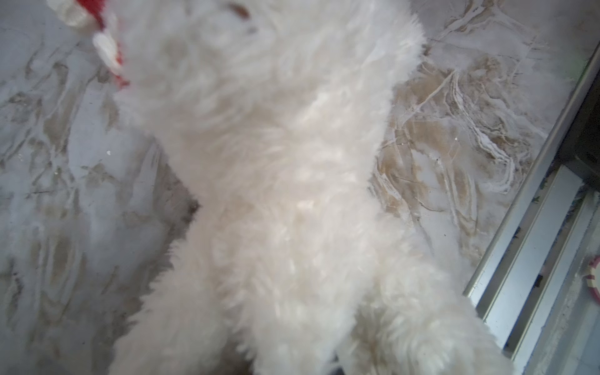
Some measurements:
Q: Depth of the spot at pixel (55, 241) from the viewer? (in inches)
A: 5.7 inches
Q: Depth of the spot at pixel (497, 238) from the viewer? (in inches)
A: 6.9 inches
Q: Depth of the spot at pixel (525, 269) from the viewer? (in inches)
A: 6.8 inches
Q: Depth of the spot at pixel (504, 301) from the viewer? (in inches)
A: 6.5 inches
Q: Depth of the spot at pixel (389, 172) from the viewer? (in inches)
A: 6.9 inches
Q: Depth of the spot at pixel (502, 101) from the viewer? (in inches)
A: 7.8 inches
